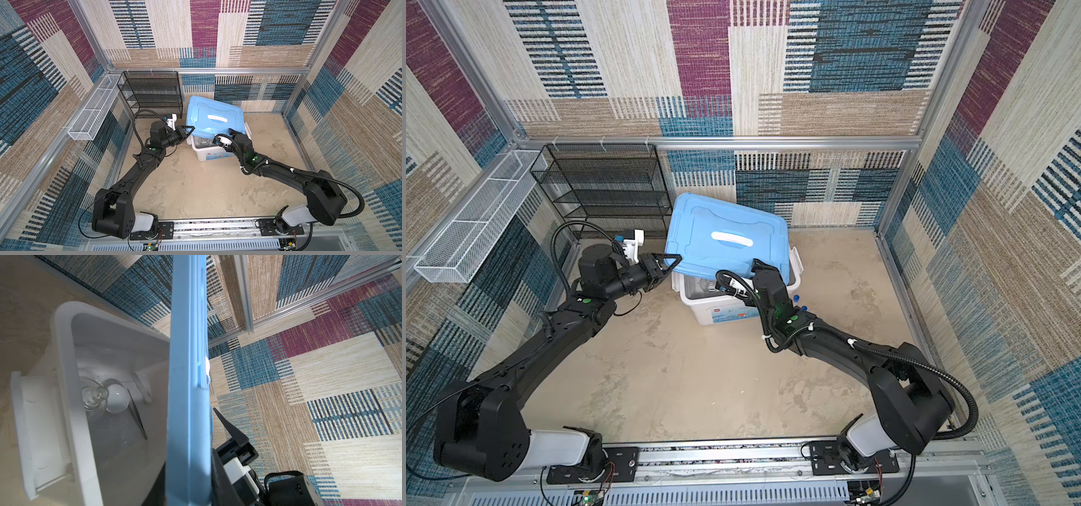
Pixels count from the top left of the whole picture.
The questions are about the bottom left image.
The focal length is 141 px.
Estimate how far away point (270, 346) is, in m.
0.73
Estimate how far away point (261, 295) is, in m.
0.58
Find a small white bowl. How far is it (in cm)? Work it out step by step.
Location: (117, 398)
Endpoints: (106, 398), (129, 399)
Apparent span = sqrt((129 - 106)**2 + (399 - 398)**2) = 23 px
True span ~ 5.6 cm
Distance = focal length * true span / apparent span = 141 * 5.6 / 23 = 34.3 cm
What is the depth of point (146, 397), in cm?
44.7
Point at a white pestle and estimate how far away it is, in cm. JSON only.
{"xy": [141, 389], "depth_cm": 43.7}
